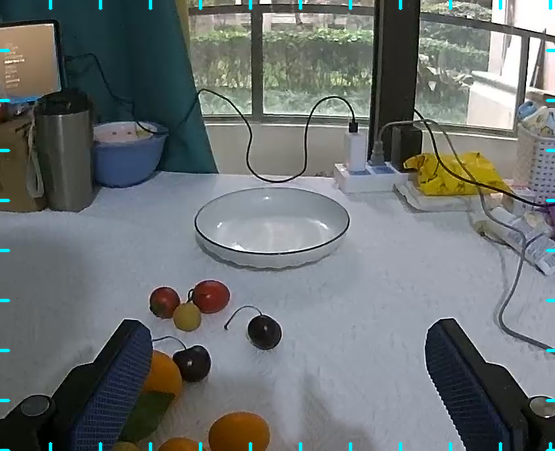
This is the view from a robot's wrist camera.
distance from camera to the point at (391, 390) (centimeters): 27.0
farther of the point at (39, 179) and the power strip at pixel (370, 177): power strip at pixel (370, 177)
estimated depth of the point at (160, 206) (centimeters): 56.4
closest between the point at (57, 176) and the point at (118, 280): point at (118, 280)
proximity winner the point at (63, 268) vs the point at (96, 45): point at (63, 268)
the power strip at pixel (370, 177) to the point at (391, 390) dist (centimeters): 39.3
